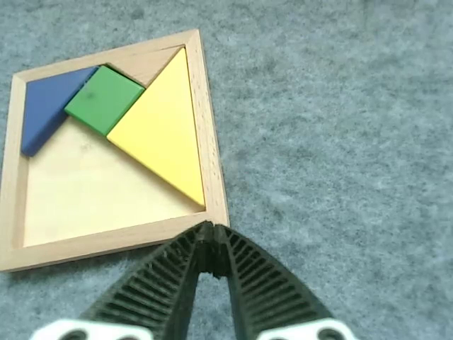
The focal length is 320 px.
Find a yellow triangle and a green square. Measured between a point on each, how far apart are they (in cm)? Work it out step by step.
Yellow triangle: pixel (166, 130), depth ~ 16.7 cm
Green square: pixel (105, 99), depth ~ 17.9 cm
Gap in the image plane ~ 4.1 cm
Depth gap = 17.9 - 16.7 = 1.2 cm
Straight-line distance = sqrt(gap in the image plane**2 + depth gap**2) = sqrt(4.1**2 + 1.2**2) = 4.3 cm
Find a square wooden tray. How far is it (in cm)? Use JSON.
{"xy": [213, 156], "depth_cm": 15.9}
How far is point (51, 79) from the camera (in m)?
0.191
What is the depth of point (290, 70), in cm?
17.9
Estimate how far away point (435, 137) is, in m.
0.155
